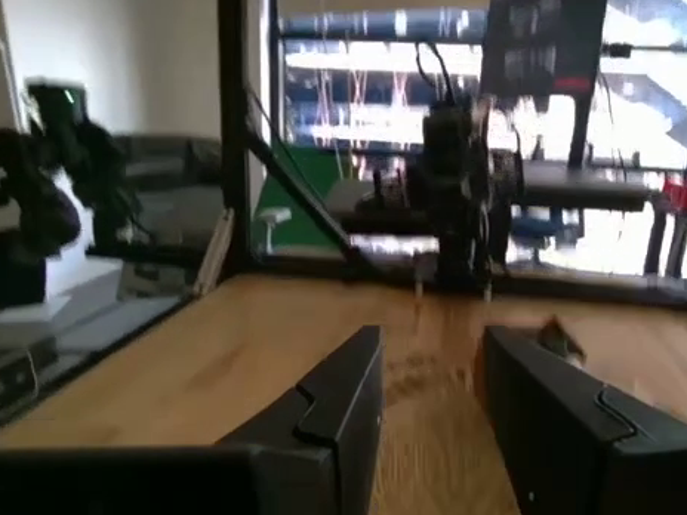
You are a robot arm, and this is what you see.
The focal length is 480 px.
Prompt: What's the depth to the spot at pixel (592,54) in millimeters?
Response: 975

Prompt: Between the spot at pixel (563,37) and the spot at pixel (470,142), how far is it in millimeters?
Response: 678

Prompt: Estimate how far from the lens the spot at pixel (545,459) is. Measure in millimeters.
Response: 71

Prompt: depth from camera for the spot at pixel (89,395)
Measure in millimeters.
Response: 461

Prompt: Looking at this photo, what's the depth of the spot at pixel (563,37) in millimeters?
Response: 1042

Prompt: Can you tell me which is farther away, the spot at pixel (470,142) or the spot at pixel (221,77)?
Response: spot at pixel (221,77)

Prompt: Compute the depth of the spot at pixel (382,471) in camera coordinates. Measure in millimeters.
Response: 353

